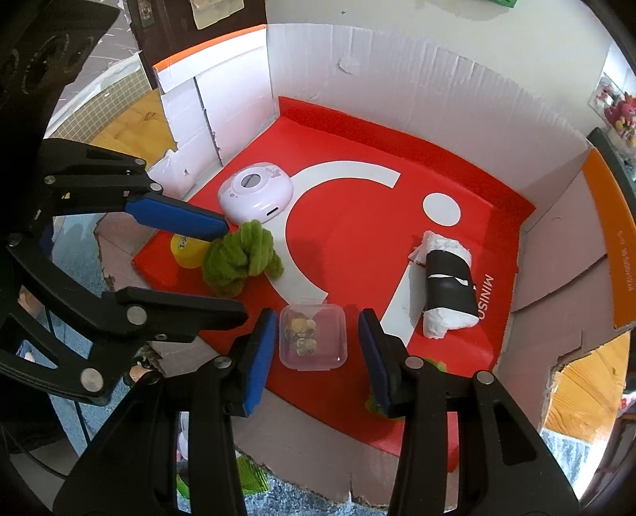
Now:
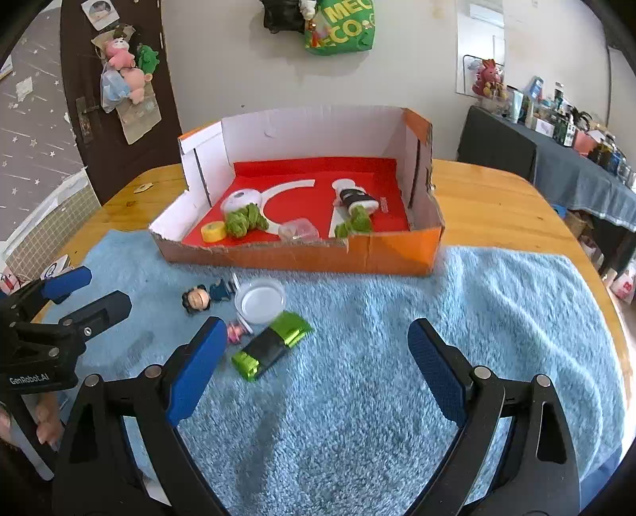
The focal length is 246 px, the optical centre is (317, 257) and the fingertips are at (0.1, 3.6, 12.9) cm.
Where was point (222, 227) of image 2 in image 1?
[201, 250]
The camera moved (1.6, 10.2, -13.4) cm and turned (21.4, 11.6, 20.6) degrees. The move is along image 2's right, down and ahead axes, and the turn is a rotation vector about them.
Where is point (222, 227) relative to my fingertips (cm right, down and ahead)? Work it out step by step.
In image 1: (201, 250)
Lens distortion: small
With the camera's turn undone = (201, 250) rotated by (-21.4, -11.6, -20.6) degrees = (142, 414)
Disparity in y = 414 - 227 = 187 px
Pixels from centre = 414 - 257 = 157 px
Depth = (focal length * move down - pixels from centre * move ahead) / disparity = (246 * 10.2 - 157 * (-13.4)) / 187 = (2509.2 - (-2103.8)) / 187 = 4613 / 187 = 24.7 cm
Right of the camera: about -10.1 cm
Down from the camera: about -3.2 cm
Offset = (right, down, depth) - fingertips = (-10.1, -3.2, 24.7) - (0.1, 3.6, 12.9) = (-10.2, -6.8, 11.8) cm
Would closing now pinch that exact spot? no
